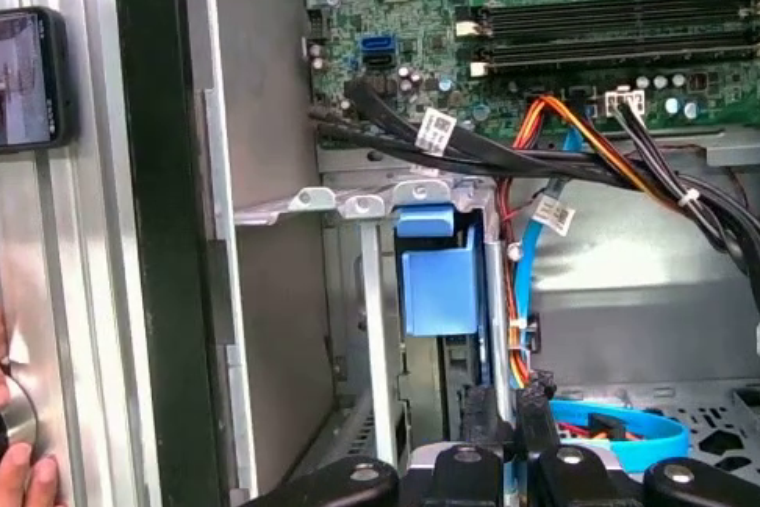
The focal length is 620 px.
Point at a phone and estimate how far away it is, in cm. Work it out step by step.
Pixel: (16, 75)
Endpoints: (10, 10), (23, 148)
Size in the image = sqrt((23 - 10)**2 + (148 - 10)**2) = 139 px
Physical size ~ 7.9 cm
Distance from the camera = focal length * physical size / size in the image = 620 * 7.9 / 139 = 35.2 cm
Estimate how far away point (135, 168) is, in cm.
17.7
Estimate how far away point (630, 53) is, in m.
0.308
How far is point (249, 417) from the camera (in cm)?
18.7
